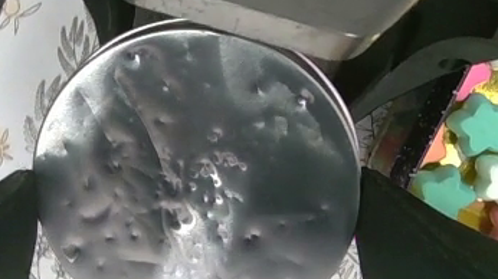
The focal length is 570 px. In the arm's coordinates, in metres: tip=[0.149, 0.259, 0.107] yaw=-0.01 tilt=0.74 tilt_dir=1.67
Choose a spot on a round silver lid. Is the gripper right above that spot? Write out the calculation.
Round silver lid: at (196, 154)
Where the gripper would land: (199, 184)
Error right in the picture ≈ 0.001 m
Error up in the picture ≈ 0.010 m
Picture right, in the arm's axes = (cos(yaw), sin(yaw)) = (cos(-0.01), sin(-0.01)) = (1.000, -0.010)
Picture up, in the arm's axes = (-sin(yaw), cos(yaw)) = (0.010, 1.000)
Move = error right · picture right + error up · picture up = 0.001 · (1.000, -0.010) + 0.010 · (0.010, 1.000) = (0.001, 0.010) m
New position = tip + move = (0.149, 0.259) + (0.001, 0.010) = (0.150, 0.269) m
Distance to move = √(0.001² + 0.010²) = 0.010 m
Lined up (within 0.02 m)? 0.010 < 0.02, so yes
